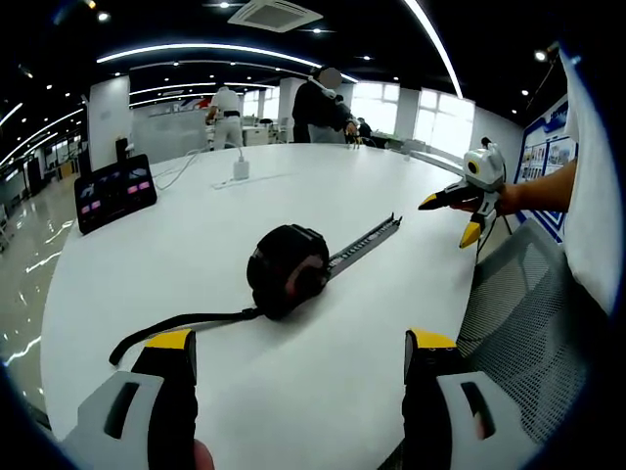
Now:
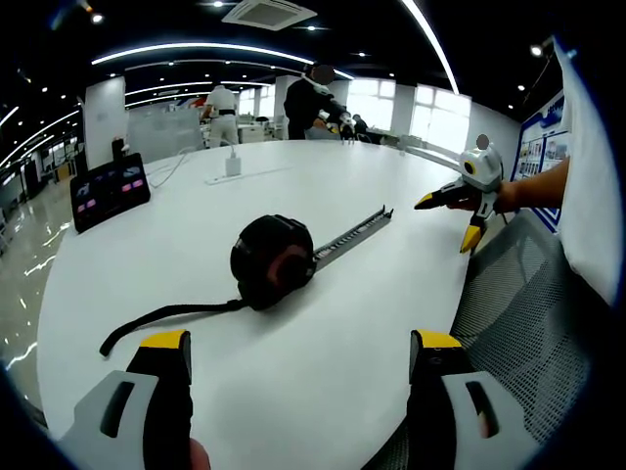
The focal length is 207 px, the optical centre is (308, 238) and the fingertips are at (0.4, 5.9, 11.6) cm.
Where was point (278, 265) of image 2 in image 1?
[296, 275]
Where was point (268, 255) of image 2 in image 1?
[287, 266]
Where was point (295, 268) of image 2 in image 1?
[312, 279]
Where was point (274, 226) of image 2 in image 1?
[293, 237]
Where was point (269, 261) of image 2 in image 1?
[288, 273]
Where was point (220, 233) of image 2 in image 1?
[230, 239]
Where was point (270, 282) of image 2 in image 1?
[288, 293]
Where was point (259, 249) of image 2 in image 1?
[278, 260]
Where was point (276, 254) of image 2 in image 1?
[295, 265]
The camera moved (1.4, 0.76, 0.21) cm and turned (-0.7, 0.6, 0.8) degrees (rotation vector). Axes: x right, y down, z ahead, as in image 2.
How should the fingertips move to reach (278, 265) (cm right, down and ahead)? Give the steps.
In image 1: (296, 275)
Lens distortion: small
Corrected for the turn = (296, 275) rotated by (0.7, -0.6, -0.8) degrees = (294, 273)
Disparity in x = 294 - 278 = 16 px
Pixels from centre = 294 - 308 = -14 px
Depth = (focal length × move right - pixels from centre × move ahead) / disparity = (207 × 1.4 - (-14) × 0.21) / 16 = (289.8 - (-2.94)) / 16 = 292.74 / 16 = 18.3 cm
Right of the camera = (x - centre x) × depth / focal length = (278 - 308) × 18.3 / 207 = -2.7 cm
Down from the camera = (y - centre y) × depth / focal length = (265 - 238) × 18.3 / 207 = 2.4 cm
Offset = (right, down, depth) - fingertips = (-2.7, 2.4, 18.3) - (0.4, 5.9, 11.6) = (-3.1, -3.5, 6.7) cm
Is that point where the fingertips would close? no
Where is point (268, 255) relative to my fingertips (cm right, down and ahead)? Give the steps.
In image 1: (287, 266)
Lens distortion: small
Corrected for the turn = (287, 266) rotated by (0.7, -0.6, -0.8) degrees = (285, 264)
Disparity in x = 285 - 268 = 17 px
Pixels from centre = 285 - 308 = -23 px
Depth = (focal length × move right - pixels from centre × move ahead) / disparity = (207 × 1.4 - (-23) × 0.21) / 17 = (289.8 - (-4.83)) / 17 = 294.63 / 17 = 17.3 cm
Right of the camera = (x - centre x) × depth / focal length = (268 - 308) × 17.3 / 207 = -3.3 cm
Down from the camera = (y - centre y) × depth / focal length = (255 - 238) × 17.3 / 207 = 1.4 cm
Offset = (right, down, depth) - fingertips = (-3.3, 1.4, 17.3) - (0.4, 5.9, 11.6) = (-3.7, -4.5, 5.7) cm
Is that point where the fingertips would close? no
